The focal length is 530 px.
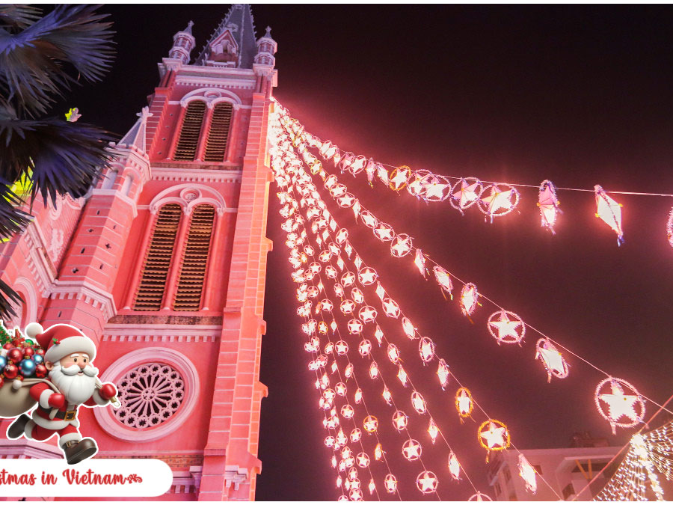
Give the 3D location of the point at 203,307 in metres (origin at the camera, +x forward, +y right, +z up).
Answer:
(15.40, -3.81, -1.57)

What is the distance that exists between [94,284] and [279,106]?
10.6m

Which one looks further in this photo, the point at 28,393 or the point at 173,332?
the point at 173,332

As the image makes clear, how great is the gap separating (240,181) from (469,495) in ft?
101

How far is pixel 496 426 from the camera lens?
793cm

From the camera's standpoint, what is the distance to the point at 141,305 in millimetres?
15385

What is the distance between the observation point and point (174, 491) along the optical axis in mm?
12200

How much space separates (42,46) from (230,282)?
10074 millimetres

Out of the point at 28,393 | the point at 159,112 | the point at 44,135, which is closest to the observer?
the point at 28,393

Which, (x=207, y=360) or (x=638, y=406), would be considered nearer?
(x=638, y=406)

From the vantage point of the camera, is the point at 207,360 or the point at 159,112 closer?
the point at 207,360

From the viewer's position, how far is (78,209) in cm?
1576

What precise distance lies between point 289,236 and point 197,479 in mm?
6371

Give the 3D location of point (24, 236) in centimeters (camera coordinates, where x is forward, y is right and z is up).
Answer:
(1170, -671, 34)

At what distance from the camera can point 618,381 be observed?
6190 millimetres

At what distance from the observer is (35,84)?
6.48 meters

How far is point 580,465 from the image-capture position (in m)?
28.3

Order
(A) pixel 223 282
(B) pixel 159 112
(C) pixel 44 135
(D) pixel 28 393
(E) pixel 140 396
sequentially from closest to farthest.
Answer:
(D) pixel 28 393 → (C) pixel 44 135 → (E) pixel 140 396 → (A) pixel 223 282 → (B) pixel 159 112

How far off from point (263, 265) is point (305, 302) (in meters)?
4.67

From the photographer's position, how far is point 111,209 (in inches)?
629

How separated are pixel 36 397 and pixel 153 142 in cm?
1628

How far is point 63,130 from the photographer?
5.87 m

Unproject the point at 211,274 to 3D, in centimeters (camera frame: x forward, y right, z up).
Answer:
(1621, -376, -66)
